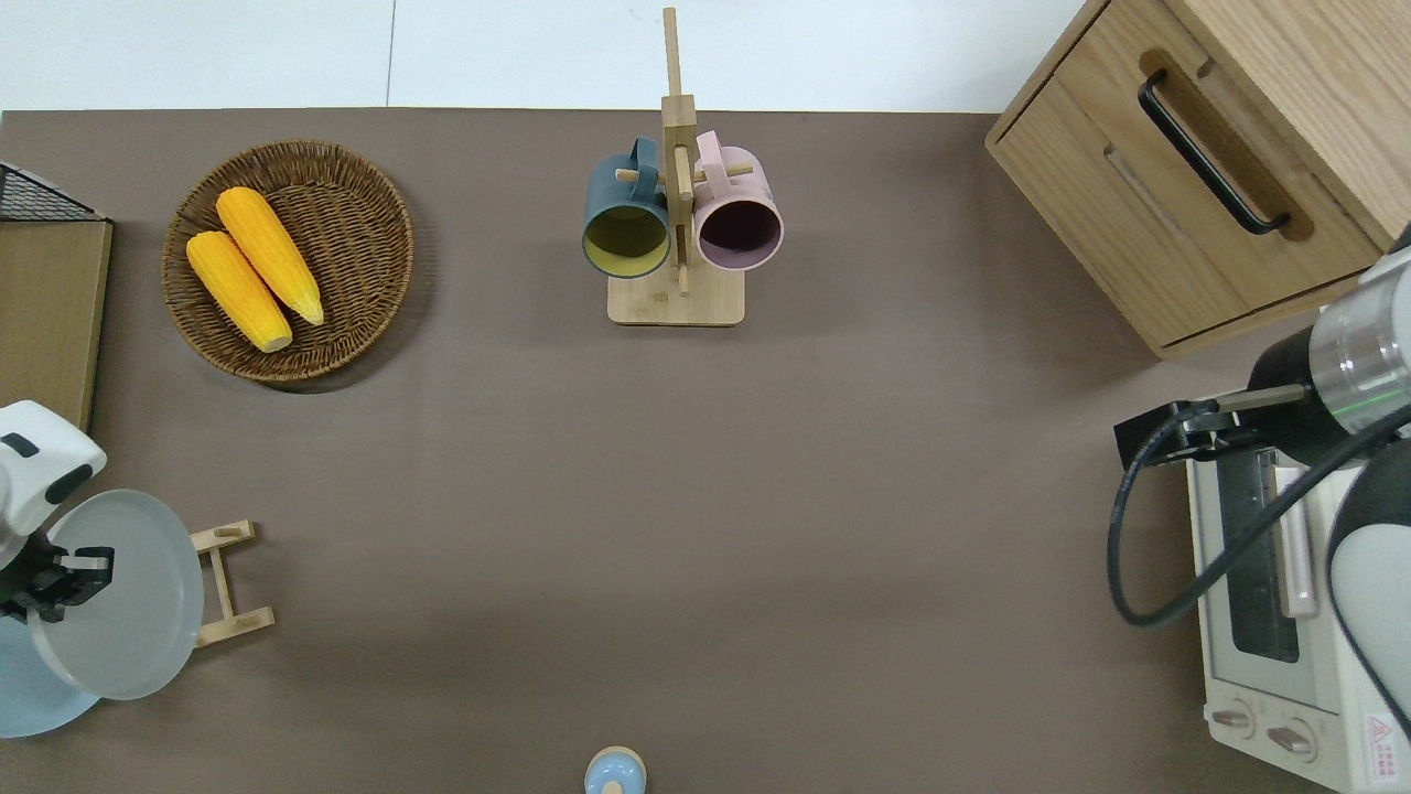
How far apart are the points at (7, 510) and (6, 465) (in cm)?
3.0
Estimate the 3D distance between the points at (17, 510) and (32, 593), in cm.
13.2
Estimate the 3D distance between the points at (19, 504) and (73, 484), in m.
0.04
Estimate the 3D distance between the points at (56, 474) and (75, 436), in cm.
3.1
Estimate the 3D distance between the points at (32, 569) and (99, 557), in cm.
5.7
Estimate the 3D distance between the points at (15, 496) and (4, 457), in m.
0.03
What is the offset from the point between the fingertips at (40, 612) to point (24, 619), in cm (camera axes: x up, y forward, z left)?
-0.2, -1.2, 0.2
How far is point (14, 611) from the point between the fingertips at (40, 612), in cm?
3.2
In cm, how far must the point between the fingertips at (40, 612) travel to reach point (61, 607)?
3.6
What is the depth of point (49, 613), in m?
0.60
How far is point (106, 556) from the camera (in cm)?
57.4
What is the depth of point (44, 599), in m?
0.57
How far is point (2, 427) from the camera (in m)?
0.49
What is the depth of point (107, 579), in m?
0.57
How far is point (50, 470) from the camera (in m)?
0.48
